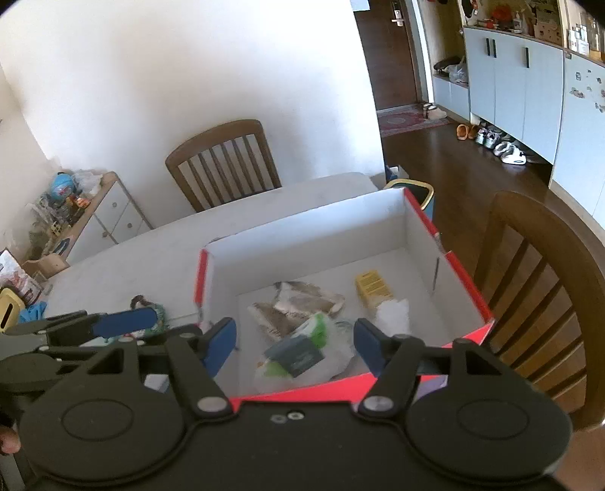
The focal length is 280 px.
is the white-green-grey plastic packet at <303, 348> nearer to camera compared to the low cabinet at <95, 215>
yes
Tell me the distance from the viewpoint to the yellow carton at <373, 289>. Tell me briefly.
The camera is 0.340 m from the yellow carton at <373, 289>.
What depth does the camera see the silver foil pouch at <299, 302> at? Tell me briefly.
Roughly 0.354 m.
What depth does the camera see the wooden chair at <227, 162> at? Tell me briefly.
It's about 1.206 m away.
